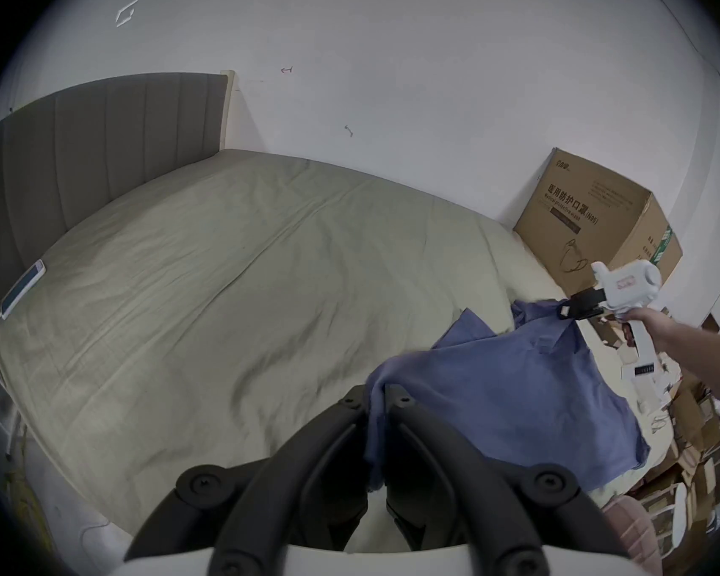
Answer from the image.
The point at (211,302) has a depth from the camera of 287 mm.
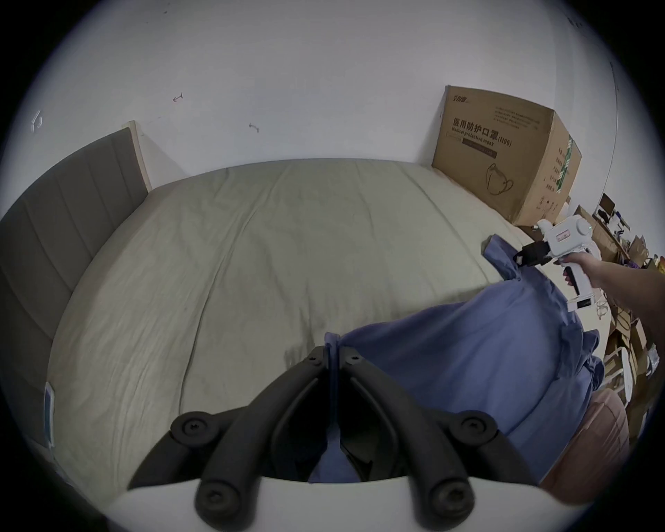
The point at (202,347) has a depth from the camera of 201 mm.
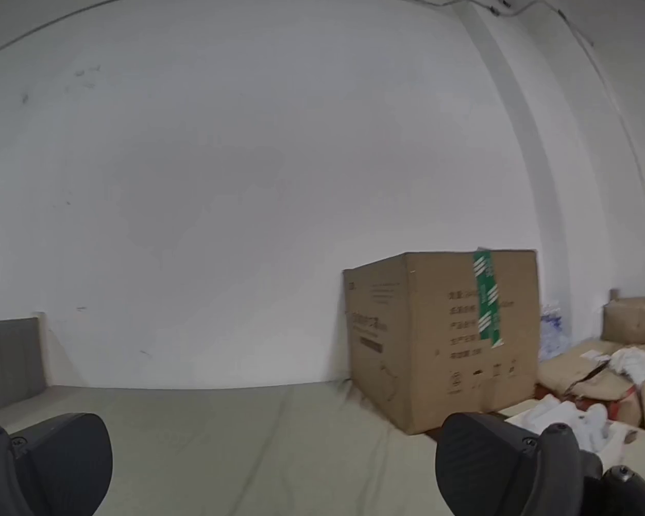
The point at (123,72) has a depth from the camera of 1232 mm.
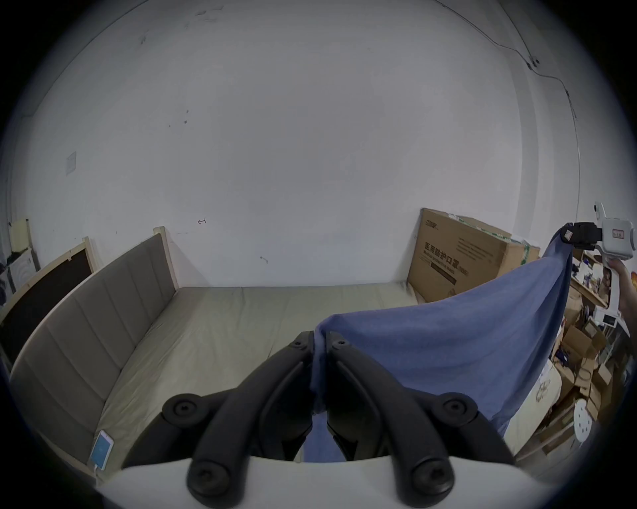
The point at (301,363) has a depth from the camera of 77 mm.
